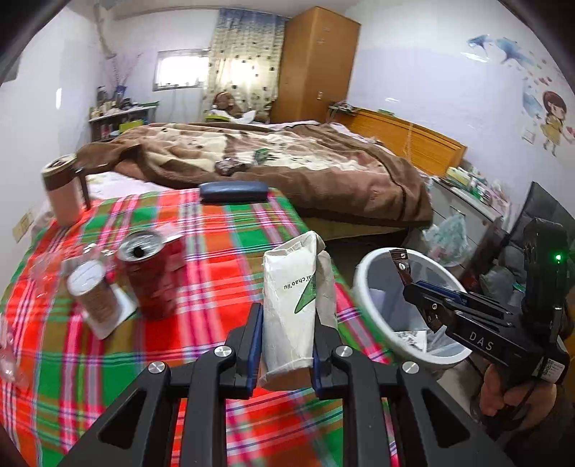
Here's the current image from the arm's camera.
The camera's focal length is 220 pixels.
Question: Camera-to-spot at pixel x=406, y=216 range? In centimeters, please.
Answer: Approximately 93.0 cm.

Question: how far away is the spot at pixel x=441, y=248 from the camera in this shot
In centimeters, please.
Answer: Approximately 85.7 cm.

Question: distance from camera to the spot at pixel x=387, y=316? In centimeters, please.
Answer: It's 40.6 cm away.

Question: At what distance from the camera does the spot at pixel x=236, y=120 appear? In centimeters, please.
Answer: It's roughly 202.5 cm from the lens.

